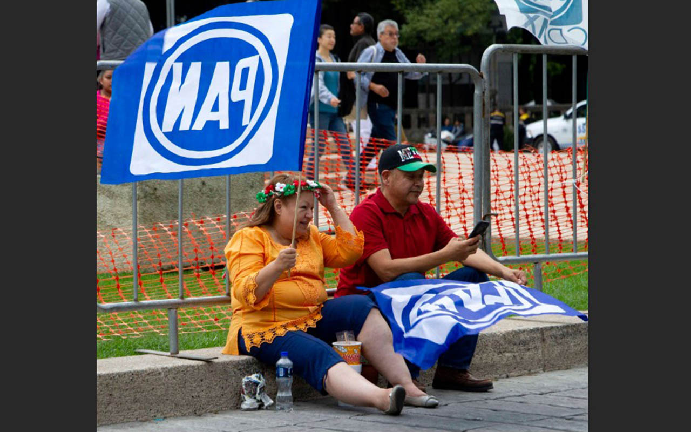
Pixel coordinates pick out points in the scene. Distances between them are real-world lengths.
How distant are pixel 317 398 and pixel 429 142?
4876cm

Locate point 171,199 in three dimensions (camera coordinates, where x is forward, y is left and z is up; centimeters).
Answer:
(1923, 142, 14)

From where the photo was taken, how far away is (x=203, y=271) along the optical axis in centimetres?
1566

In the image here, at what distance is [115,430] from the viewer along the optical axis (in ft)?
36.6

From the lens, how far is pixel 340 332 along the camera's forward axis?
1251cm

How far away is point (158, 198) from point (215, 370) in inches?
281

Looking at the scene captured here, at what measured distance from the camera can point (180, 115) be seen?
457 inches

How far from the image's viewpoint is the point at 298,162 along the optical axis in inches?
440

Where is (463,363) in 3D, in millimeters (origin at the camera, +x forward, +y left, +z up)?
(13430, -676, -843)

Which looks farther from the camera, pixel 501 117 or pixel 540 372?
pixel 501 117

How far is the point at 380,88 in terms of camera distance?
22344 mm

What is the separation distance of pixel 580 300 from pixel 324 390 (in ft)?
18.3

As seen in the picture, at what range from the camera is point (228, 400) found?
40.2ft

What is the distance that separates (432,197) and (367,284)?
8.19 metres

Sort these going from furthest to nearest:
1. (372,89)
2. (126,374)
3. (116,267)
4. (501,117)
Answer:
1. (501,117)
2. (372,89)
3. (116,267)
4. (126,374)

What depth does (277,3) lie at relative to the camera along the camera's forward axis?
11.6 meters

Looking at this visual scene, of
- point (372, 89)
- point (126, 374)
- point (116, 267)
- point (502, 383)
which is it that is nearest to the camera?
point (126, 374)

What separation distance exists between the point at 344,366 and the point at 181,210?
4.49 feet

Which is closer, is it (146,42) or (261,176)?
(146,42)

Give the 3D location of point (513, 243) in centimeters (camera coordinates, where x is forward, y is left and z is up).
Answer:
(1631, -117, -19)

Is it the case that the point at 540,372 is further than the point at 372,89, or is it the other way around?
the point at 372,89

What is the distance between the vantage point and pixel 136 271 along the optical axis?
12.4 metres

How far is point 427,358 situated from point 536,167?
7.22 meters
